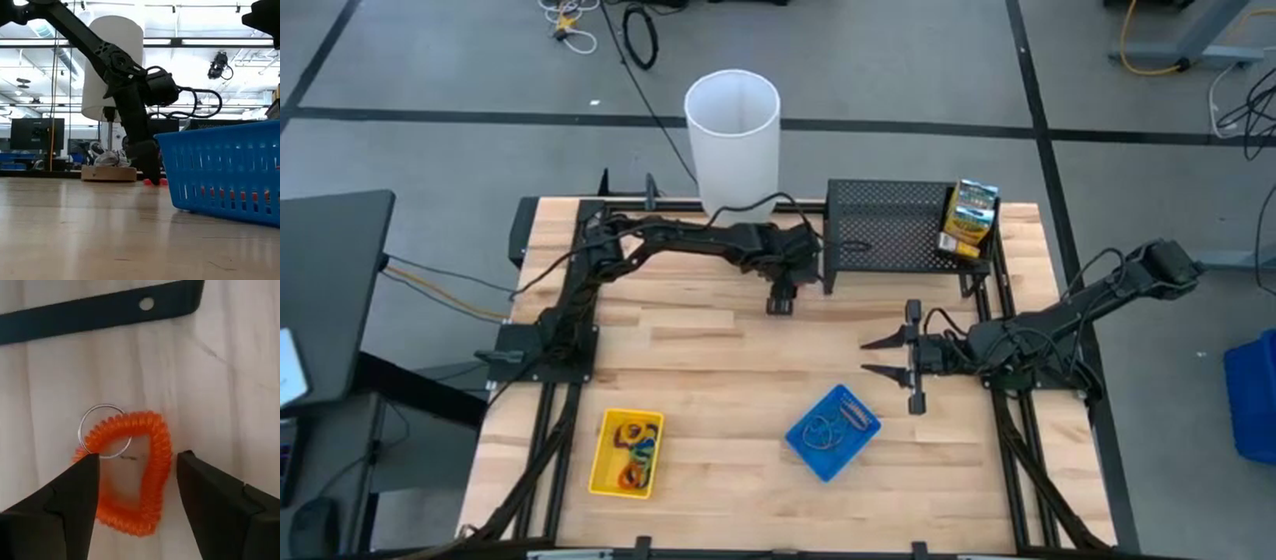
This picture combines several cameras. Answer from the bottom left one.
Query: What distance separates pixel column 8, row 486 from pixel column 210, row 461, in centimeters?
Result: ~9.8 cm
Query: Report the depth difference of pixel column 165, row 379 with respect to pixel column 200, row 519. I need it in centimeters.
Result: ~2.4 cm
Query: Give me the depth of pixel column 210, row 461. I need it in centimeters.
Result: ~10.8 cm
Query: i need the depth for pixel column 116, row 369
I need it in centimeters.
Result: ~11.3 cm
Query: Estimate the camera's range to pixel column 44, row 426. I need it in centimeters.
Result: ~11.8 cm
Query: What's the distance from my viewpoint to pixel column 118, row 466, in centimeters?
Result: ~11.1 cm
Query: Looking at this photo, what's the depth of pixel column 8, row 486, in centimeters?
Result: ~12.1 cm
Query: Say how far pixel column 116, row 369 is from pixel column 44, row 426. I need it in centimeters.
Result: ~4.4 cm
